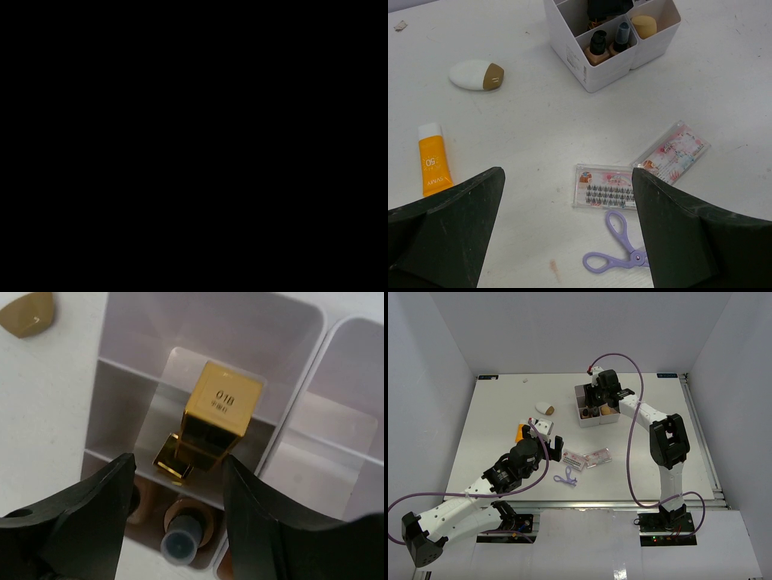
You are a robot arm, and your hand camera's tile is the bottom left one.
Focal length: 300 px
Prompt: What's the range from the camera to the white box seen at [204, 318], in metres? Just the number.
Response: 0.161

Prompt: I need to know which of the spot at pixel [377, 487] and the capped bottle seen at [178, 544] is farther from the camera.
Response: spot at pixel [377, 487]

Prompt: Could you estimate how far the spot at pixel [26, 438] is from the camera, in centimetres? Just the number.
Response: 27.0

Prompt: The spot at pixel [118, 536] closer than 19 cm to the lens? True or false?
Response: true

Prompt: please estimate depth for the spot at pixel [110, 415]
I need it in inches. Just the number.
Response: 7.1

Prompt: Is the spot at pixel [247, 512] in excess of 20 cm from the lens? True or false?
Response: false

